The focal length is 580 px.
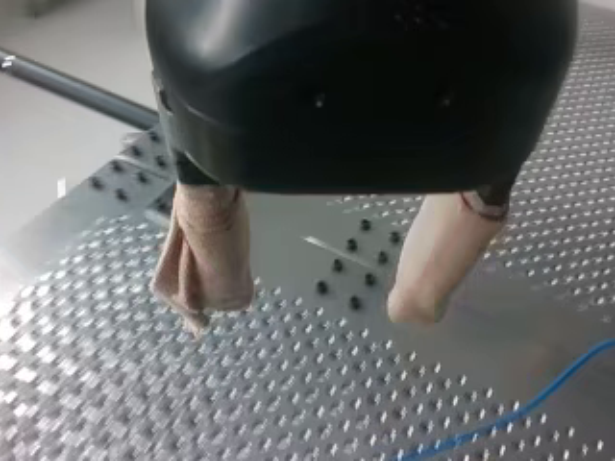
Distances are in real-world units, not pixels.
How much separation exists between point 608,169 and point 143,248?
1.629 ft

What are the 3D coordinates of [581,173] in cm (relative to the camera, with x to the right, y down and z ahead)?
(29.3, -6.1, 63.7)

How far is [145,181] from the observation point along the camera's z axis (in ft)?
1.858

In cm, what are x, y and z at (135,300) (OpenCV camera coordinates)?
(-13.8, 5.6, 46.5)

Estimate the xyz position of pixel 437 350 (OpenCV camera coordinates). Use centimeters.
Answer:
(10.2, 9.4, 45.8)

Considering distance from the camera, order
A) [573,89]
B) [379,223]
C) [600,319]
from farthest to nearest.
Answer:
[573,89]
[379,223]
[600,319]

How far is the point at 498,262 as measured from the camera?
535mm

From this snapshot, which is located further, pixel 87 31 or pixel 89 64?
pixel 87 31

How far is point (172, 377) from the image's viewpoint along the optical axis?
0.419 metres

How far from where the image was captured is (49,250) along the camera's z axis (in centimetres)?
49.1

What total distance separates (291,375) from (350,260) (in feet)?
0.429

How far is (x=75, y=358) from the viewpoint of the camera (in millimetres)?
421

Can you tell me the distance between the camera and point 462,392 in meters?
0.433

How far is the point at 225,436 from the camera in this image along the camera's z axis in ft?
1.283

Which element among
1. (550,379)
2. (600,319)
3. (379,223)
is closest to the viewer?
(550,379)

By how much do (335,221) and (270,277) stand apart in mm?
94

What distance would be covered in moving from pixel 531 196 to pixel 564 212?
0.035 meters

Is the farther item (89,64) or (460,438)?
(89,64)

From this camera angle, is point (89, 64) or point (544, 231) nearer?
point (544, 231)

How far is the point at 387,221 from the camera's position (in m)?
0.561

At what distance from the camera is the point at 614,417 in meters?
0.429

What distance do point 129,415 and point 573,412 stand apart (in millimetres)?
318

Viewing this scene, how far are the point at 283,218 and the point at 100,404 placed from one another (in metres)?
0.233
